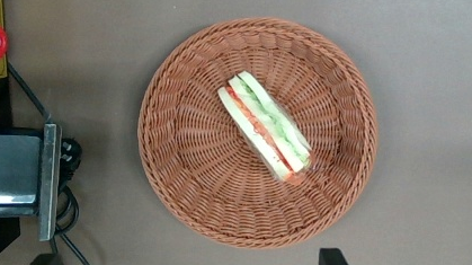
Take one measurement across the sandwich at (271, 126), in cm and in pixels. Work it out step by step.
Physical size ≈ 5.6 cm
Edge pixels: (249, 143), (288, 114)
Size in pixels = sqrt((288 - 249)^2 + (143 - 114)^2) = 49 px
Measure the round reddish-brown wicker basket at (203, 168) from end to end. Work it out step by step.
Physical size ≈ 29.0 cm
Edge pixels: (139, 133), (376, 133)
Size in pixels = 376 - 139 = 237 px
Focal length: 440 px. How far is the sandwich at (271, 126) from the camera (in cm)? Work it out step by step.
Depth = focal length * physical size / size in pixels = 440 * 5.6 / 49 = 50.3 cm
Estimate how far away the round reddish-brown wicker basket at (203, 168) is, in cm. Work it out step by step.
Depth = focal length * physical size / size in pixels = 440 * 29.0 / 237 = 53.8 cm
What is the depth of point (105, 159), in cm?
60.7
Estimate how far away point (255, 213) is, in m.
0.592
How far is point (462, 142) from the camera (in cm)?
58.6
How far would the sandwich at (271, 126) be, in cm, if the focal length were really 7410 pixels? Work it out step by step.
Depth = focal length * physical size / size in pixels = 7410 * 5.6 / 49 = 846.9 cm
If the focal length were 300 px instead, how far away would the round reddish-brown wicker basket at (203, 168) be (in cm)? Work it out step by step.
Depth = focal length * physical size / size in pixels = 300 * 29.0 / 237 = 36.7 cm
